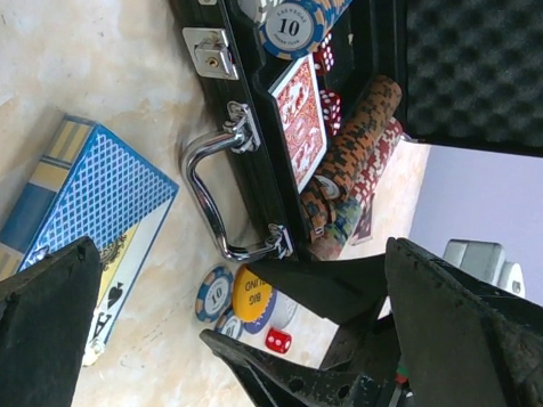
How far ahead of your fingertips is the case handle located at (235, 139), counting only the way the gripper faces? 107mm
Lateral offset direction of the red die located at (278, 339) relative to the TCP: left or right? Right
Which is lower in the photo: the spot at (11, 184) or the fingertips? The fingertips
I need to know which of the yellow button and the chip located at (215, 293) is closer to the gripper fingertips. The chip
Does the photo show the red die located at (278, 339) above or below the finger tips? Below
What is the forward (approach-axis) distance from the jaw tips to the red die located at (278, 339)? 95mm
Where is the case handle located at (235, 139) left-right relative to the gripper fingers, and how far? Left by 4mm
